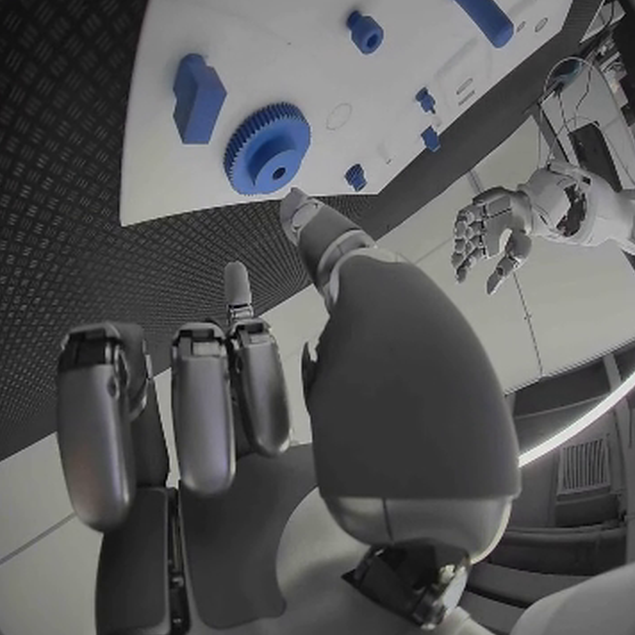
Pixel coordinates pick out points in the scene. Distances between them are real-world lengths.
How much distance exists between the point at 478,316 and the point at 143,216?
167.4 cm

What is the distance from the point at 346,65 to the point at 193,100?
0.10m

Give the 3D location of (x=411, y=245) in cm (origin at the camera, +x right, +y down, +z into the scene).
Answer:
(63.1, -38.3, 152.6)

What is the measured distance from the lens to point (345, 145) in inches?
8.09

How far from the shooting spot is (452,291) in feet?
4.63

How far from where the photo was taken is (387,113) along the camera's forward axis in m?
0.19

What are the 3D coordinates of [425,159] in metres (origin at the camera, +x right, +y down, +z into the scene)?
(0.220, -0.251, 0.419)

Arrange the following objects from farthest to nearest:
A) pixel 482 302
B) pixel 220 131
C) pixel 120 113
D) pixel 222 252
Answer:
pixel 482 302
pixel 222 252
pixel 220 131
pixel 120 113

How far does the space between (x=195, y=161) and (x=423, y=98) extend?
0.682 feet

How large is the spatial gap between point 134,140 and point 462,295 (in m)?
1.65

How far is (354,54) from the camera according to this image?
0.369ft

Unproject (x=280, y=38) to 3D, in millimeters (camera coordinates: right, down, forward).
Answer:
(-15, -105, 82)

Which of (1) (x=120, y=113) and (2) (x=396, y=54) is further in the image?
(2) (x=396, y=54)

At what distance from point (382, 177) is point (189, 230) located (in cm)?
29.4

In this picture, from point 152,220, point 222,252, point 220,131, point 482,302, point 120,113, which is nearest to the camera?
point 120,113

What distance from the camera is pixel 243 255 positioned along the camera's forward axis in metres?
0.30

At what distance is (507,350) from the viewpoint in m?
1.27

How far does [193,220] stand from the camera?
173 millimetres

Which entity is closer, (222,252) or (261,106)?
(261,106)

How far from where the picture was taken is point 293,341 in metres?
1.50

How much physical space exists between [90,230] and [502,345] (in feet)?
5.83

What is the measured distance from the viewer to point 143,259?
0.549 feet

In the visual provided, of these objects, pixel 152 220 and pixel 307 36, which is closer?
pixel 307 36
